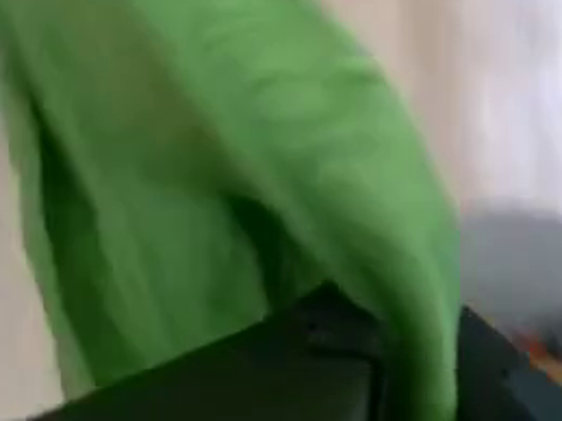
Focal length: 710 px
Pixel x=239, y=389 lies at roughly 2.6 inches from the camera.
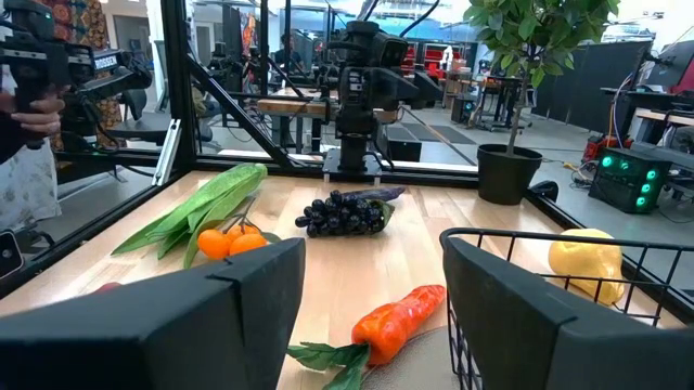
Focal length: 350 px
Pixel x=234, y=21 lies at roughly 125.3 inches from the camera.
